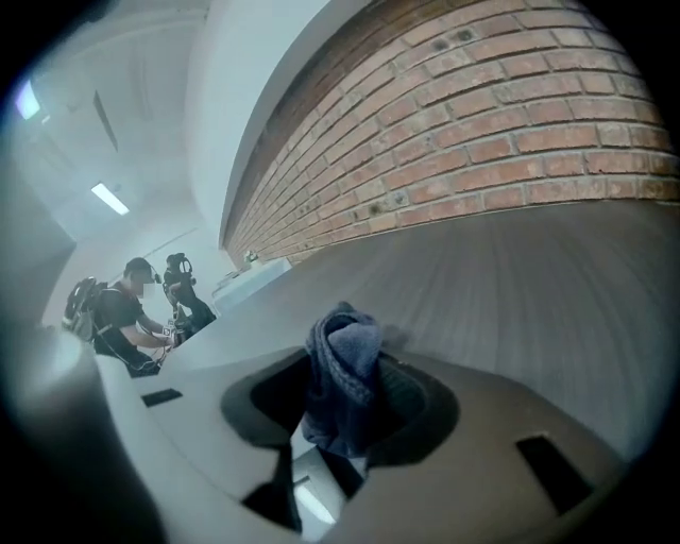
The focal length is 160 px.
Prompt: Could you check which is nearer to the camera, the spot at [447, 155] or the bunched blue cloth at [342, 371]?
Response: The bunched blue cloth at [342, 371]

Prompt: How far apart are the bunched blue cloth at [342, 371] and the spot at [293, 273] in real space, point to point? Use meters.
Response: 0.519 m

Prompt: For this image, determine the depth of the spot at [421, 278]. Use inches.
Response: 8.6 in

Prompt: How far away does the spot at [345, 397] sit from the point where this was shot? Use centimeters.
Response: 7.8 cm

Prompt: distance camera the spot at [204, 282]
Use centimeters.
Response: 281.9 cm

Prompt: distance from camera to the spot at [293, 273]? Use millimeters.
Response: 571 mm

